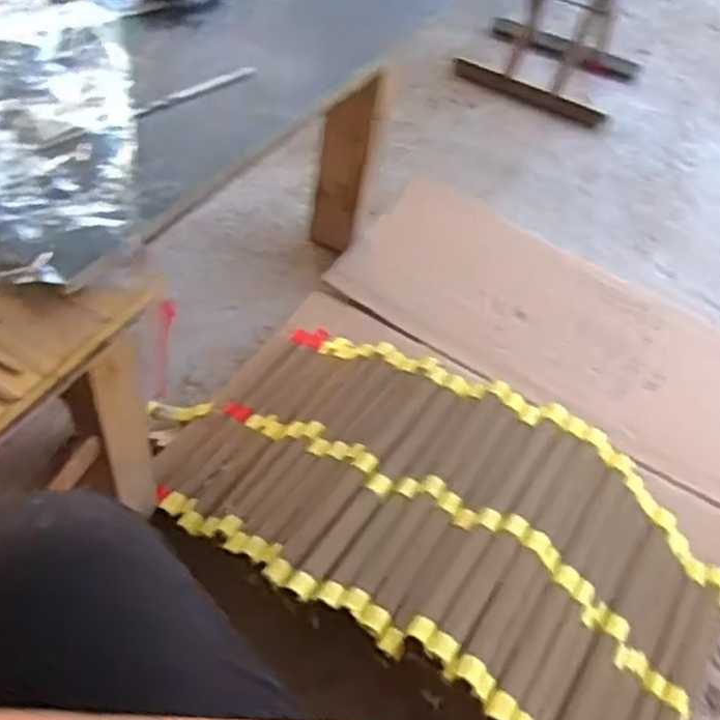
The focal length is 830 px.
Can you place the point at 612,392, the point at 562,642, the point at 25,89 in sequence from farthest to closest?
1. the point at 612,392
2. the point at 562,642
3. the point at 25,89

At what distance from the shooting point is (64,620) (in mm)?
460

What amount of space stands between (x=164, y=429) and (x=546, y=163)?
822 mm

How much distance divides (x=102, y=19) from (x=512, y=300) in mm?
699

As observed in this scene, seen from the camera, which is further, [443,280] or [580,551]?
[443,280]

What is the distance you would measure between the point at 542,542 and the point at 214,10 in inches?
24.04

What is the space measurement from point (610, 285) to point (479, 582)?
0.609 meters

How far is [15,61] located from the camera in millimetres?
679

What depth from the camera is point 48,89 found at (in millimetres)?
682

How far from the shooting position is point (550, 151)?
1.462 m

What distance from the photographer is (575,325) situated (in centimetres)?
121.5

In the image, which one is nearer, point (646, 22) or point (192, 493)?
point (192, 493)

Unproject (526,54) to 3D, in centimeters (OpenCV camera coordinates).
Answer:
(30.9, -57.7, 156.7)

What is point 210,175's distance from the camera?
26.56 inches

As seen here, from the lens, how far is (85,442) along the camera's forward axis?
28.11 inches

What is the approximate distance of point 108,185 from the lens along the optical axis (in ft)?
2.065

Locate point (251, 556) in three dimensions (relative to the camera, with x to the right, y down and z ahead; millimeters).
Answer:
(-107, 189, 804)

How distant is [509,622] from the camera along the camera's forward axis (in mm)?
757

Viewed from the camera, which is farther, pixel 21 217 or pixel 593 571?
pixel 593 571

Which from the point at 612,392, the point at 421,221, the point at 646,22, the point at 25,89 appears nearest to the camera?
the point at 25,89

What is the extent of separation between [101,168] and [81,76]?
5.11 inches

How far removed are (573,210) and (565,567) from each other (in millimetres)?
732

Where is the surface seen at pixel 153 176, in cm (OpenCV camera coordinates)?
(-16.4, -14.6, 63.8)
